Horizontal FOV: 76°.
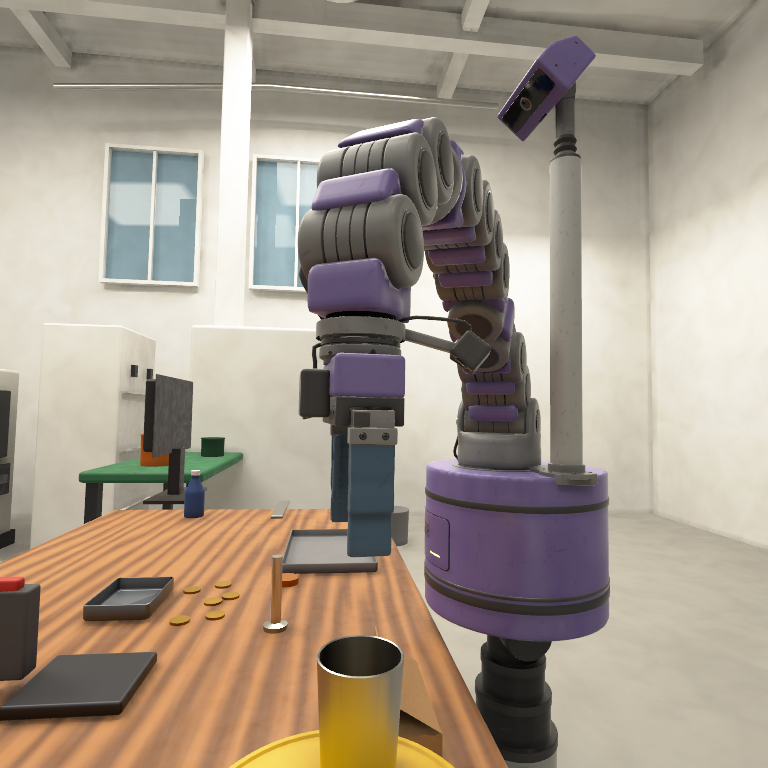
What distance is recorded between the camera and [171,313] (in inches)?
218.33

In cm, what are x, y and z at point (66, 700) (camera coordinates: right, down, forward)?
(-41.3, 41.1, 64.1)

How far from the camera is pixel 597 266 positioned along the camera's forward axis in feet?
20.181

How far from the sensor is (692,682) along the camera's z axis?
2.218m

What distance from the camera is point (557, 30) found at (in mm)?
4966

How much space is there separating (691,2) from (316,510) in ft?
19.681

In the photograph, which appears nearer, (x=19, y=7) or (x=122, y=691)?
(x=122, y=691)

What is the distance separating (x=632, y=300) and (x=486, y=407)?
20.070ft

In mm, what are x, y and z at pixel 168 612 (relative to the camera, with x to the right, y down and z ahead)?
(-423, 448, 967)

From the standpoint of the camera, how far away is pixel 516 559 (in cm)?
79.8

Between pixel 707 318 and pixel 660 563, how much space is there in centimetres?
276.7

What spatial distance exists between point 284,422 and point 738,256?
4.671 meters

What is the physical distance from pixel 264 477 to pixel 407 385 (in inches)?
94.94

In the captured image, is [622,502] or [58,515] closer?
[58,515]

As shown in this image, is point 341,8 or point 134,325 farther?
point 134,325

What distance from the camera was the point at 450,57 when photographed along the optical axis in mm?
5291

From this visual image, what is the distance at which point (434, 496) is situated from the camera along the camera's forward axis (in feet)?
2.973

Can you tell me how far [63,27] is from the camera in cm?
522.3

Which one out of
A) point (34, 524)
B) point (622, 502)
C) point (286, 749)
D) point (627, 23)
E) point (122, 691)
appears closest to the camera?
point (286, 749)

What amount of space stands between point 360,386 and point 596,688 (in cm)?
244.4

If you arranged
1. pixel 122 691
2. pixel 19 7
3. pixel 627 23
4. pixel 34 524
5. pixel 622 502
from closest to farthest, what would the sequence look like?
pixel 122 691, pixel 34 524, pixel 19 7, pixel 627 23, pixel 622 502

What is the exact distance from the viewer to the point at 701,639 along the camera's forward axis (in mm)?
2650

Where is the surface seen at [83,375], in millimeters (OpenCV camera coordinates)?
(-2373, -67, 3895)
